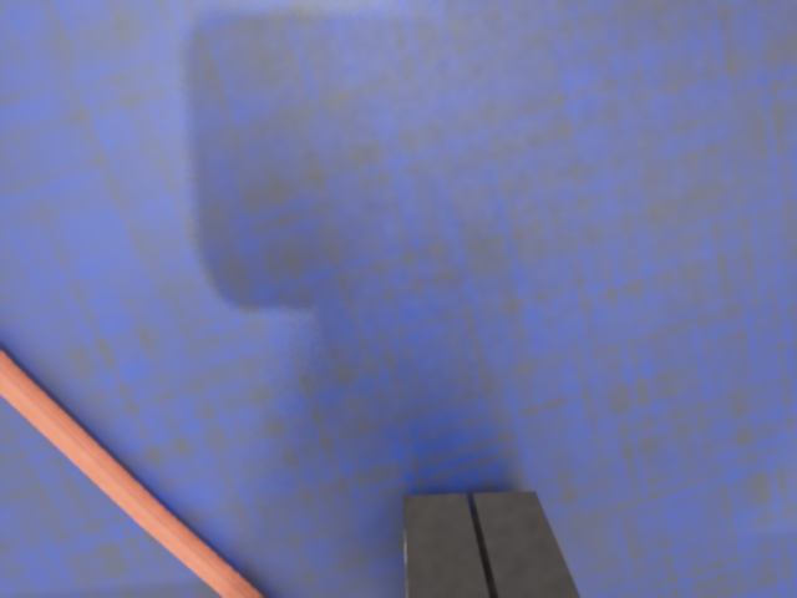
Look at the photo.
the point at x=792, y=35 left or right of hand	right
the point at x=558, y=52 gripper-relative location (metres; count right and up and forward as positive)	[0.009, 0.068, 0.007]
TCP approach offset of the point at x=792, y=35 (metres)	0.009
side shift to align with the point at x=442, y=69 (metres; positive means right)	-0.005
